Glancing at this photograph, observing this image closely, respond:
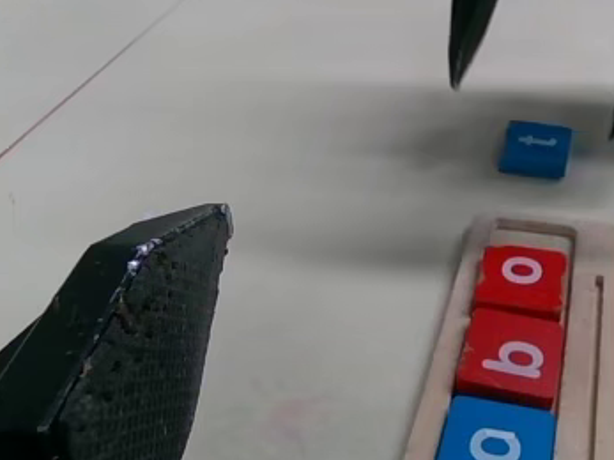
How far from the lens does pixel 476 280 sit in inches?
10.49

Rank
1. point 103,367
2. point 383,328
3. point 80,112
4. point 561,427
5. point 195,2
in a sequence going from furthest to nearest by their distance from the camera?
1. point 195,2
2. point 80,112
3. point 383,328
4. point 561,427
5. point 103,367

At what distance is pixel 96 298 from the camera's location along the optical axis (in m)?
0.072

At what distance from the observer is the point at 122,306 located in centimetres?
7.2

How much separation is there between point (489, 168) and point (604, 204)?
58mm

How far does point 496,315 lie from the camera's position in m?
0.245

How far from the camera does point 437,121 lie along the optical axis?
14.45 inches

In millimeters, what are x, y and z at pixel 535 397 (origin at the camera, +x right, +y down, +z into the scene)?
(73, 53, 217)

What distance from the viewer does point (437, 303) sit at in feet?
0.869

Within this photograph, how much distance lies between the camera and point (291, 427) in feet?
0.762

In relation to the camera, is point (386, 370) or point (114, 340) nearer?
point (114, 340)

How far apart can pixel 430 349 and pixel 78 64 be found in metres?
0.331

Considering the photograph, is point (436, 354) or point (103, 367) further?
point (436, 354)

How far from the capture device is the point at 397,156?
346 millimetres

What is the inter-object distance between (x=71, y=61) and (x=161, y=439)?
1.450 feet

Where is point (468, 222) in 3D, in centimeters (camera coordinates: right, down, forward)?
(7.1, -0.3, 30.0)

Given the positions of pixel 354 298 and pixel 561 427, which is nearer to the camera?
pixel 561 427

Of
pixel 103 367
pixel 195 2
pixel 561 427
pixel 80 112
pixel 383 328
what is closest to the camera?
pixel 103 367

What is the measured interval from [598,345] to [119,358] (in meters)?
0.205

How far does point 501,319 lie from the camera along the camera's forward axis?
243mm

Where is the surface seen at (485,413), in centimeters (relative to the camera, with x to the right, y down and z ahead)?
(5.6, 5.7, 21.6)

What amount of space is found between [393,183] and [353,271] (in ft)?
0.207

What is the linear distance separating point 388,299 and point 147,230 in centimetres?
19.2
